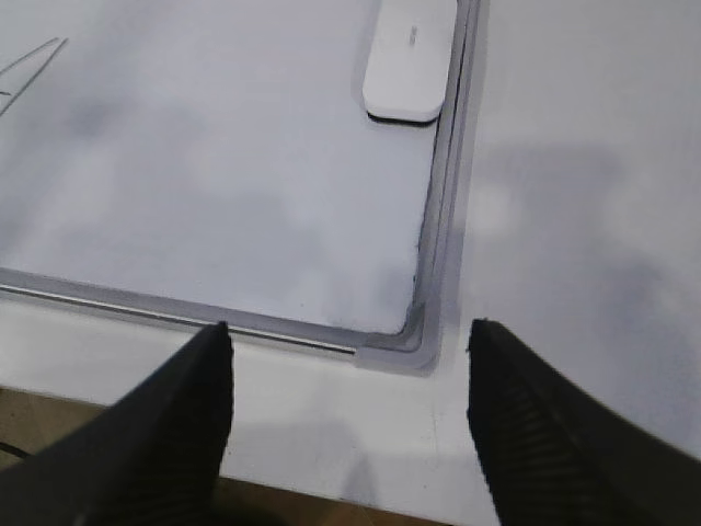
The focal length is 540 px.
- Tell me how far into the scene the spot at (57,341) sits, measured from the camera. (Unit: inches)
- 13.3 inches.
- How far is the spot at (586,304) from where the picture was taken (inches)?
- The spot at (586,304) sits about 13.4 inches away.
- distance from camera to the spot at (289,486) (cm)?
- About 29.5 centimeters from the camera.
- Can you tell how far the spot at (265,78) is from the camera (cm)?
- I'd estimate 43.9 centimeters.
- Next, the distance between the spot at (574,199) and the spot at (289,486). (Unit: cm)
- roughly 26.4 centimeters
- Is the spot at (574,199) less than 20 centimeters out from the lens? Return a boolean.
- false
